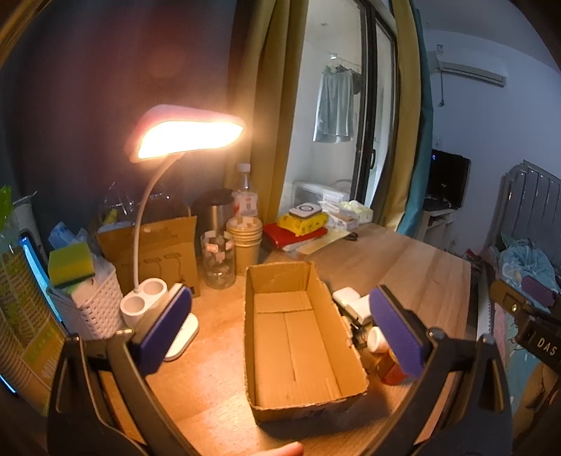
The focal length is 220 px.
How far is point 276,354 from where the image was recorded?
27.6cm

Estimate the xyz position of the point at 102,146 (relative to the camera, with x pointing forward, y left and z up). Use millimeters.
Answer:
(258, 303, 138)

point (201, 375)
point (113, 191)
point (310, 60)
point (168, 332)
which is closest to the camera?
point (168, 332)

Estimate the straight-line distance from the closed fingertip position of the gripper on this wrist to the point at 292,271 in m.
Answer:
0.271

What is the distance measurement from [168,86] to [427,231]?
180.0 cm

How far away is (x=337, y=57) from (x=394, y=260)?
207.8 centimetres

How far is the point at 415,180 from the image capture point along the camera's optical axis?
104.6 cm

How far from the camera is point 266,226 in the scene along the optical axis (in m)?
0.616

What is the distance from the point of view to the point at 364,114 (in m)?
1.068

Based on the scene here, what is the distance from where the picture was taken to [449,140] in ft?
4.833

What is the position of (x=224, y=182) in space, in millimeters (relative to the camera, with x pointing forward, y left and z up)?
(486, 127, 104)

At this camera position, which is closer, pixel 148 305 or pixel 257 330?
pixel 148 305

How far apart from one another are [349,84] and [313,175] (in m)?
1.297

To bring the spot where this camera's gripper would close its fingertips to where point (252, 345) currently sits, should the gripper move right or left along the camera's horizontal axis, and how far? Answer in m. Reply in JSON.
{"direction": "left", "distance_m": 0.038}

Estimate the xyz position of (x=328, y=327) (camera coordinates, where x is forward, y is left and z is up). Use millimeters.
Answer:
(288, -74, -148)

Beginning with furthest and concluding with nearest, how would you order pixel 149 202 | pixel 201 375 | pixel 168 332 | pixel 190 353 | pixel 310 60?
1. pixel 310 60
2. pixel 149 202
3. pixel 190 353
4. pixel 201 375
5. pixel 168 332

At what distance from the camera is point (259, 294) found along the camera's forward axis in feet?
1.316

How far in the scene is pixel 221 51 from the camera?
341 millimetres

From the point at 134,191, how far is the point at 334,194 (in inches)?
85.15

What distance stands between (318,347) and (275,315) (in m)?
0.098

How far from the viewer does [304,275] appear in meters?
0.401

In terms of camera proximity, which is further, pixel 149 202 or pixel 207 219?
pixel 207 219

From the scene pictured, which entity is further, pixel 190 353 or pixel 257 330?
pixel 257 330

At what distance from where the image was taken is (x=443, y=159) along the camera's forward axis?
1.449 meters

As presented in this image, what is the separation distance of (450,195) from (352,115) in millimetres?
1144

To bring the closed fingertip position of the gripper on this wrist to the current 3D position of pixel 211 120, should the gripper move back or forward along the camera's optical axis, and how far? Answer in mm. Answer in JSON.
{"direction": "forward", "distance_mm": 30}

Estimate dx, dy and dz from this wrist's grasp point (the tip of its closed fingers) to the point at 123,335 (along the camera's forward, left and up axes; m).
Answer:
(-0.071, 0.061, -0.008)
